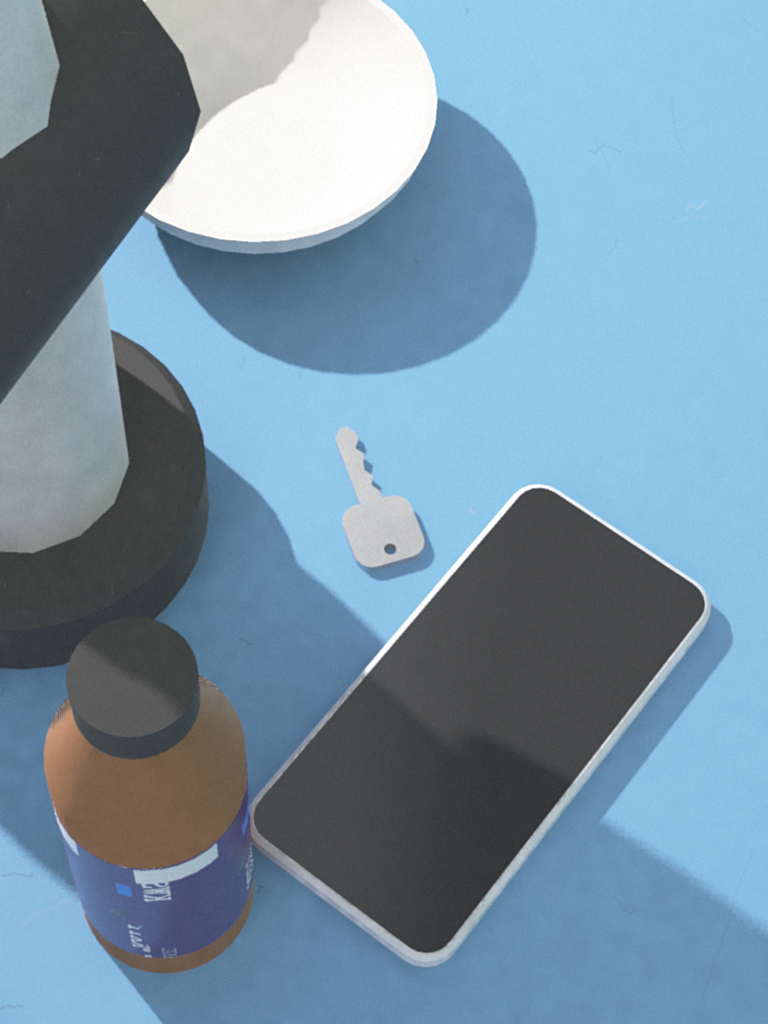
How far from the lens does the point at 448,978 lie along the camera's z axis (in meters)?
0.591

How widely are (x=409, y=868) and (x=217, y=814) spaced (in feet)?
0.361

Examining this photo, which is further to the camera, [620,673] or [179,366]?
[179,366]

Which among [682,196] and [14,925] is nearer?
[14,925]

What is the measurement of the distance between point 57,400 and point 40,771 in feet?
0.413

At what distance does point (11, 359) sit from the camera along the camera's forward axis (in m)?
0.481

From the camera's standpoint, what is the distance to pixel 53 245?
0.481m

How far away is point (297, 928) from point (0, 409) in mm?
173

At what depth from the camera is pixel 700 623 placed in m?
0.640

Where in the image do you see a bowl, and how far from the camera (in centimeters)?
[293,120], 73.6 centimeters

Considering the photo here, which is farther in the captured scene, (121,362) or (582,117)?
(582,117)

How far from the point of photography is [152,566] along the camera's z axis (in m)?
0.615

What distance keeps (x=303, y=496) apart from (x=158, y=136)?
0.604 ft

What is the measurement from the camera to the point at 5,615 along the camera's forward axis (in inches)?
23.77

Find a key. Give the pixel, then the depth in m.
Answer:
(376, 516), 0.659 m

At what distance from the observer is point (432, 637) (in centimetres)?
63.4

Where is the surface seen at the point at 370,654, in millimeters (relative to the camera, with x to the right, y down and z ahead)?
(-4, 44, 640)

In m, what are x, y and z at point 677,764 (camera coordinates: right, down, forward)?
(0.089, 0.076, 0.625)

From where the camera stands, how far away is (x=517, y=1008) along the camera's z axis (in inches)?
23.12
